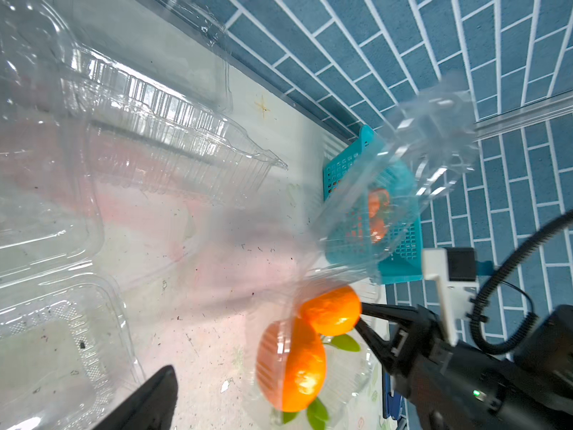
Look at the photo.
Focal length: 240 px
<question>How far do I shift left or right to line up with the container at (48,364) in m? A rough figure will do. Answer in JSON. Use signs: + is left.</question>
<answer>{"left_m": 0.19}</answer>
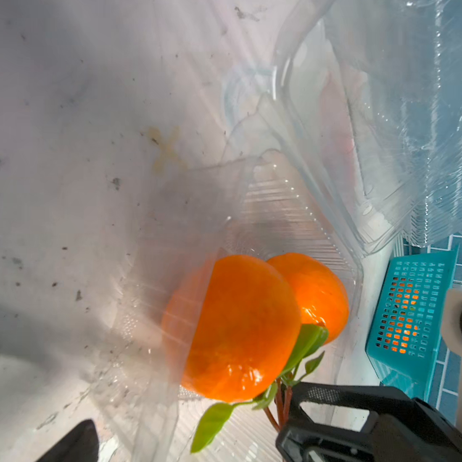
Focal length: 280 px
<question>How far do I shift left or right to line up with the orange at (319,289) in m? A rough figure will do. Answer in JSON. Positive means left.</question>
<answer>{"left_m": -0.05}</answer>
